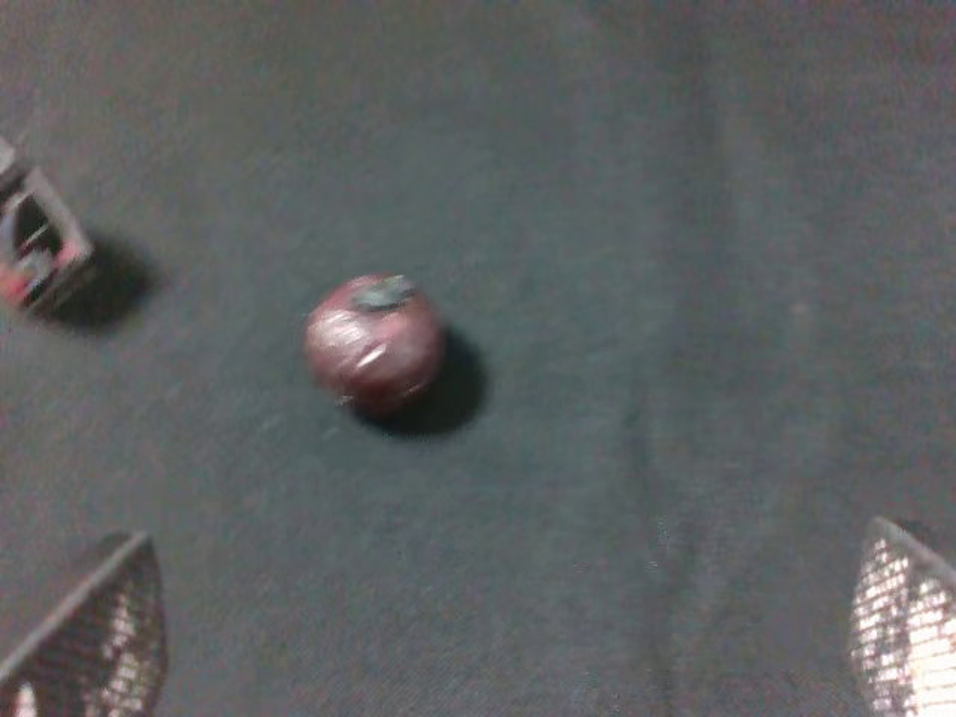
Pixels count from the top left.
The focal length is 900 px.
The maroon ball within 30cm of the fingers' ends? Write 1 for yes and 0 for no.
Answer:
1
